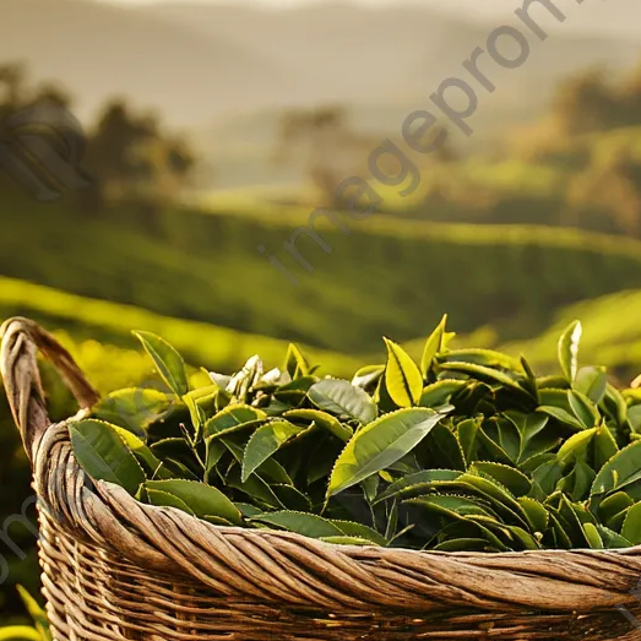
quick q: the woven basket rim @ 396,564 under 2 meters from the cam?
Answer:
yes
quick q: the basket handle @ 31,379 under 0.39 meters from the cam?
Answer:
no
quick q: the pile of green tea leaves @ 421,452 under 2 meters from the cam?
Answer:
yes
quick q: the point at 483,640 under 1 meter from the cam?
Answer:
yes
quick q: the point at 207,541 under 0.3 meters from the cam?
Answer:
no
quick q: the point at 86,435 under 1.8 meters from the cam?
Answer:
yes
